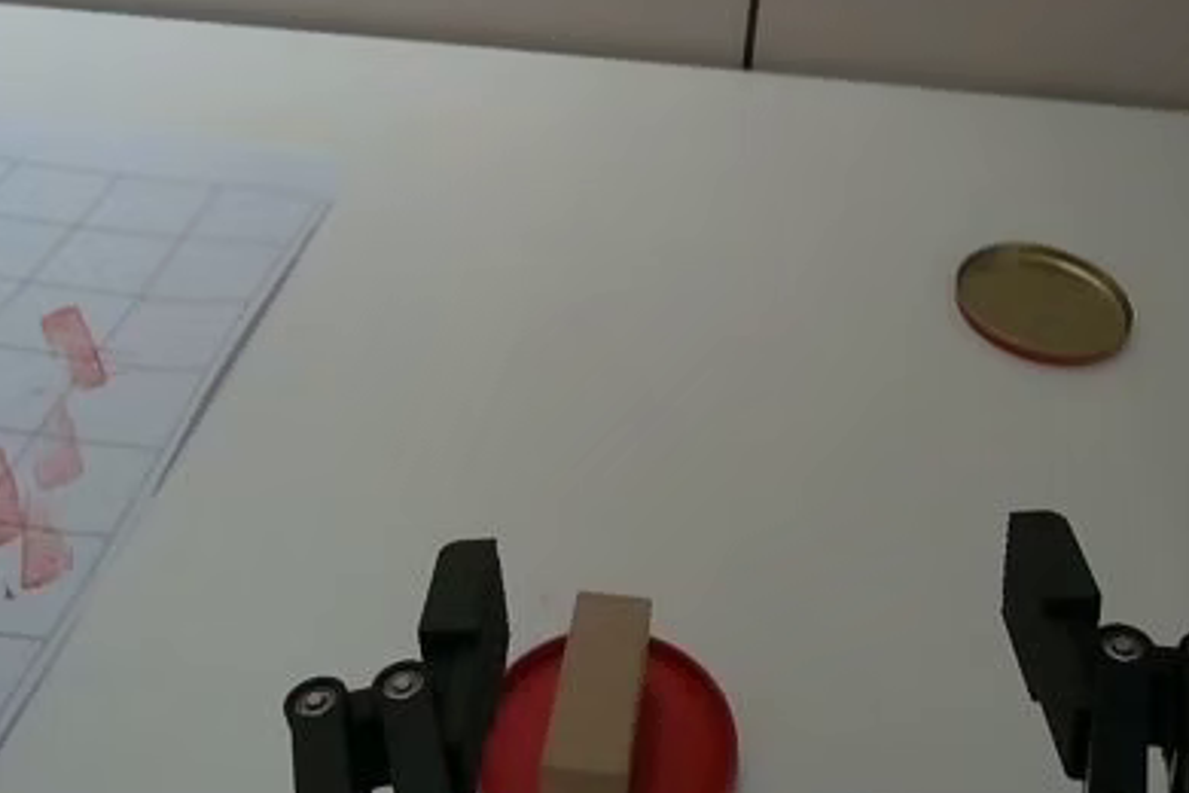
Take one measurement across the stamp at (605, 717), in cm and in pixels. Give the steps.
Physical size ≈ 1.8 cm
Opposite edges: (554, 711), (635, 722)
Size in the image = √((635 − 554)² + (722 − 711)²) = 82 px
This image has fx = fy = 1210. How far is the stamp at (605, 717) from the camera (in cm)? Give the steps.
Depth = focal length × physical size / size in the image = 1210 × 1.8 / 82 = 26.6 cm
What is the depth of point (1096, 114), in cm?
56.7
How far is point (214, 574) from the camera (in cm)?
32.6
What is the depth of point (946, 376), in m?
0.421
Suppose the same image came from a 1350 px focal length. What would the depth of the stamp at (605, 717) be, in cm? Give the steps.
Depth = focal length × physical size / size in the image = 1350 × 1.8 / 82 = 29.6 cm
